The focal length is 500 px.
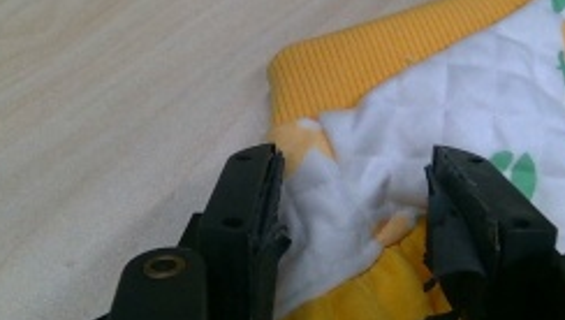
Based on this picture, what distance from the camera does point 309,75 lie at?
4.12 inches

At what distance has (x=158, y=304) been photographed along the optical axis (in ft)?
0.21

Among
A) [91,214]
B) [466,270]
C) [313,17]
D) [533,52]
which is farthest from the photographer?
[313,17]

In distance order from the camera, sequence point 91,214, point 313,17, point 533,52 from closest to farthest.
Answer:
point 533,52, point 91,214, point 313,17

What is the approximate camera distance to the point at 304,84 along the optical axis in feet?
0.34

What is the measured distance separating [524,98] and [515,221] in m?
0.04

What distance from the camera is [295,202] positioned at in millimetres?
94

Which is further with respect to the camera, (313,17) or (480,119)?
(313,17)

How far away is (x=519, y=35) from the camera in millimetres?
102

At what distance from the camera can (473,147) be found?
91 mm

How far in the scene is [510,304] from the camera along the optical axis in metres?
0.07

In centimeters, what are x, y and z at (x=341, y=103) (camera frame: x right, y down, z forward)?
(1.2, -1.1, 10.1)

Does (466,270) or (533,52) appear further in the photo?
(533,52)

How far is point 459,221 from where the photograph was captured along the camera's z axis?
8.0 centimetres

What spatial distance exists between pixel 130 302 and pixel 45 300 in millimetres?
65

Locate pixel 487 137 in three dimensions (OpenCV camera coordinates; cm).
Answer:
(3.8, -0.4, 9.1)

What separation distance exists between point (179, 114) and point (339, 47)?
0.05m

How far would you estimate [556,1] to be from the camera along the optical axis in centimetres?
10.7

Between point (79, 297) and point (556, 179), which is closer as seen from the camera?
point (556, 179)

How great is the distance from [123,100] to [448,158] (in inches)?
3.44

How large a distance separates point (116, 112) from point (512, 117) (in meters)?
0.10

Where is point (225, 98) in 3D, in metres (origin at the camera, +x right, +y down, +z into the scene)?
(-0.015, -0.016, 0.136)

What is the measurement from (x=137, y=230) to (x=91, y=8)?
2.67 inches
